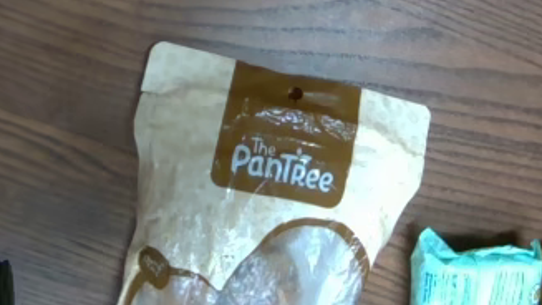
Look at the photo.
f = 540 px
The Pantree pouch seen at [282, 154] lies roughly 175mm from the fingertips.
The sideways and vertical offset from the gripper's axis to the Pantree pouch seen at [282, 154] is 10mm to the right and 77mm down.
